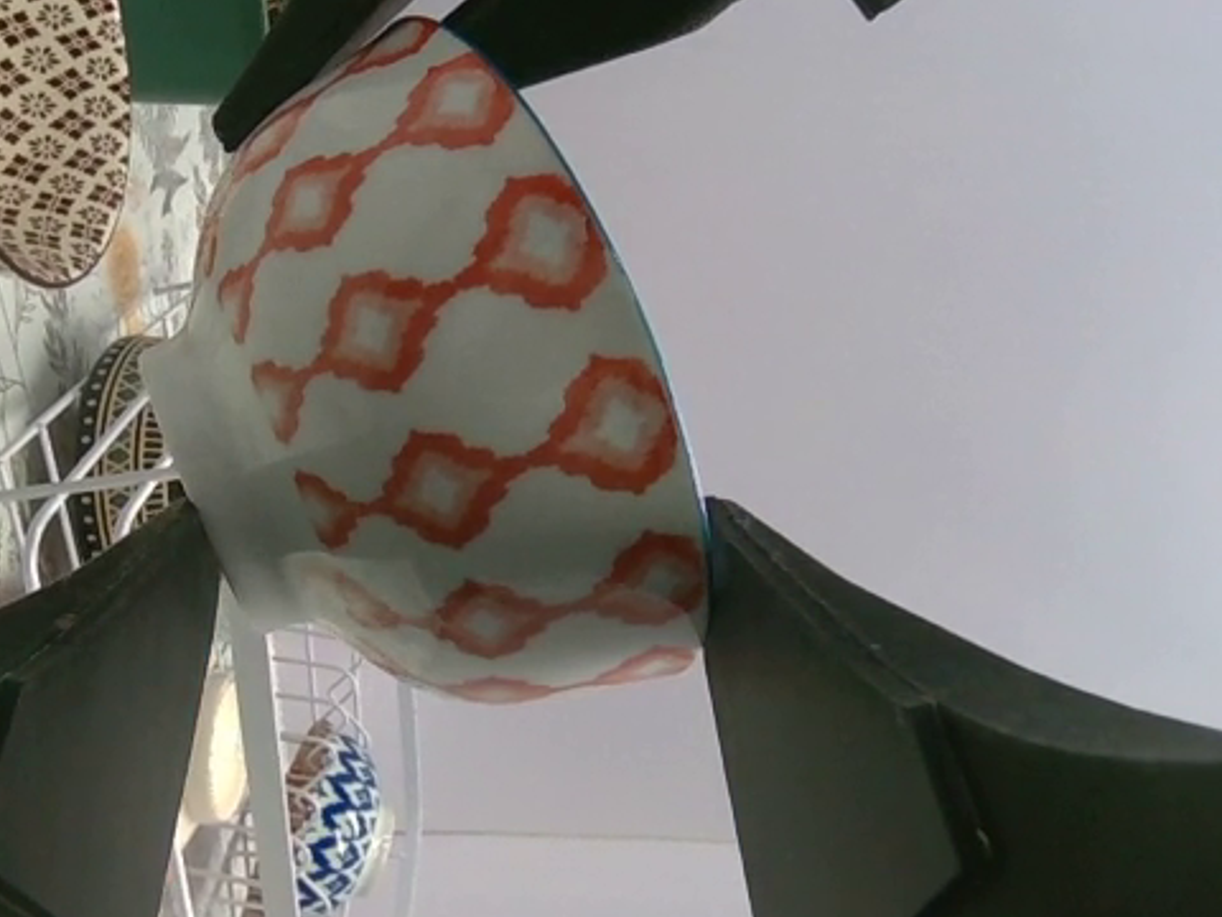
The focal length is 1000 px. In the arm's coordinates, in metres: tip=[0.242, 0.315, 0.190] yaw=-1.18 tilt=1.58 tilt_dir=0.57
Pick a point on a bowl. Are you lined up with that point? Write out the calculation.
Bowl: at (408, 385)
Spot straight below the gripper: left of the picture
Error right in the picture ≈ -0.030 m (measured in the arm's xy plane; from this camera angle, the point appears right of the landing spot)
Error up in the picture ≈ -0.005 m
Picture right, in the arm's axes = (cos(yaw), sin(yaw)) = (cos(-1.18), sin(-1.18)) = (0.381, -0.925)
Picture up, in the arm's axes = (-sin(yaw), cos(yaw)) = (0.925, 0.381)
Move = error right * picture right + error up * picture up = -0.030 * (0.381, -0.925) + (-0.005) * (0.925, 0.381) = (-0.016, 0.026) m
New position = tip + move = (0.242, 0.315) + (-0.016, 0.026) = (0.226, 0.341) m
Length of the move = sqrt((-0.016)^2 + 0.026^2) = 0.031 m
Lined up (within 0.02 m)? 0.031 >= 0.02, so no
